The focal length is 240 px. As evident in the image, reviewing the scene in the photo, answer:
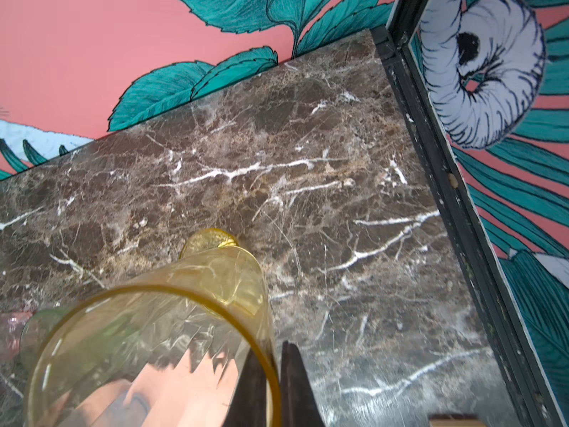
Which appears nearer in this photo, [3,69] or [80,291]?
[3,69]

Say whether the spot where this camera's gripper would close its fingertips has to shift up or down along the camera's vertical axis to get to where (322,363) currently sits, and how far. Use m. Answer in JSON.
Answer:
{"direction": "down", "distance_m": 0.147}

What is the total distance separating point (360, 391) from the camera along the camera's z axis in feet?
1.08

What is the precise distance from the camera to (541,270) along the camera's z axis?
0.31 meters

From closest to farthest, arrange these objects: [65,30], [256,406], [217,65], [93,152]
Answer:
1. [256,406]
2. [65,30]
3. [217,65]
4. [93,152]

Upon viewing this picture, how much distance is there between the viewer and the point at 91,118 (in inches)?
15.92

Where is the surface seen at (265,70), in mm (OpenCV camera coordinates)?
(-36, -237, 434)

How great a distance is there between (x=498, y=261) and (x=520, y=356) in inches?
4.91

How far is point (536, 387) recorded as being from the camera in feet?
1.15

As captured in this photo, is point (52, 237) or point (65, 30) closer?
point (65, 30)

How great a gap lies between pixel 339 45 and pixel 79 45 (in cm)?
37.2

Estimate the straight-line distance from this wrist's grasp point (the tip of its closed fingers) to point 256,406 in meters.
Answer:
0.03

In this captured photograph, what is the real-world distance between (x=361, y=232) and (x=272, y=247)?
0.440 ft

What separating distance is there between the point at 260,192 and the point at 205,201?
0.307ft

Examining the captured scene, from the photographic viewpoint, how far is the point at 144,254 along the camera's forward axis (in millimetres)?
392

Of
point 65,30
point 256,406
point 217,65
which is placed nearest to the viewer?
point 256,406

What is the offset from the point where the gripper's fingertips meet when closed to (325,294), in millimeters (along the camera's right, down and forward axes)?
(66, 59, 261)

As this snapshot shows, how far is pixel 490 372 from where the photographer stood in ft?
1.04

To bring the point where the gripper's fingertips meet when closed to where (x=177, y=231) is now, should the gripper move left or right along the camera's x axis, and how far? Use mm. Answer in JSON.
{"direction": "left", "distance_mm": 174}

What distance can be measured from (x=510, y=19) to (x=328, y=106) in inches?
8.19

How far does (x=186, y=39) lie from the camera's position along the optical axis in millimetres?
340

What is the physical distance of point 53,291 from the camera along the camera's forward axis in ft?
1.32

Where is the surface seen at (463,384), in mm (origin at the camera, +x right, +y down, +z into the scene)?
(231, 208, 319)

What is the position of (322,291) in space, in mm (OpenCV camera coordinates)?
(55, 108, 354)

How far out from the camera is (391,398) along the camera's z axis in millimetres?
325

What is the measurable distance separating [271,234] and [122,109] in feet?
1.10
